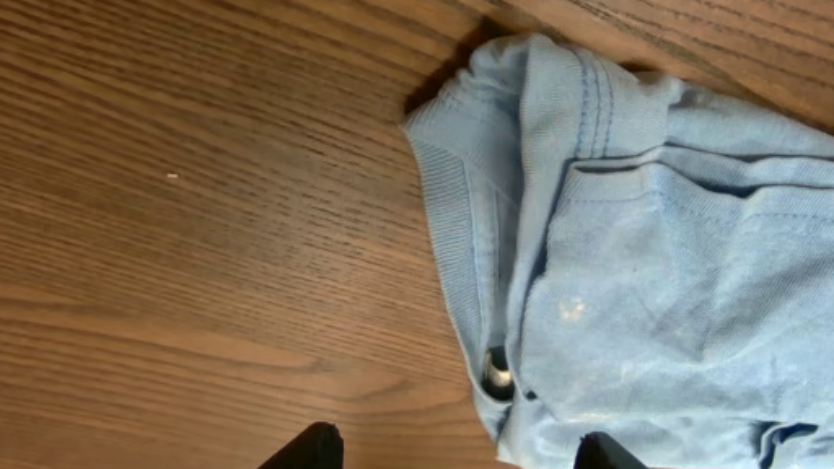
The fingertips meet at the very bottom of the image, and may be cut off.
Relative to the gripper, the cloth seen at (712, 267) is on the right.
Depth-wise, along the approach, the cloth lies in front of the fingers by 3 inches.
